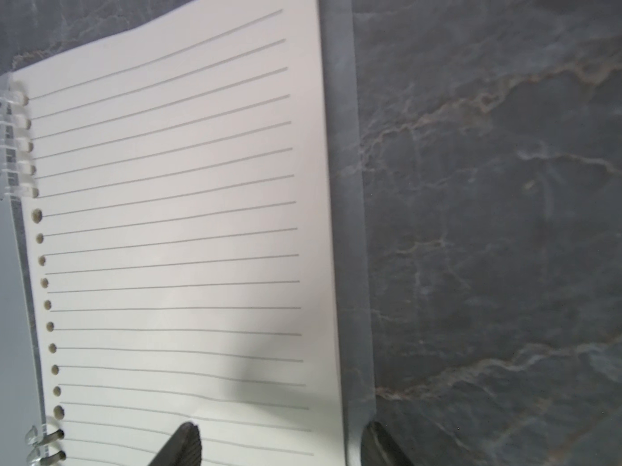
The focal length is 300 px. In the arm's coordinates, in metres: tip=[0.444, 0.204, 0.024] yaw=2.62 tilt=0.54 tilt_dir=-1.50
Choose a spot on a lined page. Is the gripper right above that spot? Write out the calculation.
Lined page: pixel (180, 237)
Going straight down, the gripper lands at: (293, 417)
Offset right in the image ≈ -0.045 m
Offset up in the image ≈ 0.061 m
Image right, in the arm's axes = (cos(yaw), sin(yaw)) = (cos(2.62), sin(2.62)) = (-0.867, 0.498)
Image up, in the arm's axes = (-sin(yaw), cos(yaw)) = (-0.498, -0.867)
Move = offset right × image right + offset up × image up = -0.045 × (-0.867, 0.498) + 0.061 × (-0.498, -0.867) = (0.009, -0.075) m
New position = tip + move = (0.444, 0.204) + (0.009, -0.075) = (0.453, 0.129) m
Length of the move = √(0.009² + (-0.075)²) = 0.076 m
Lined up (within 0.02 m)? 0.076 ≥ 0.02, so no
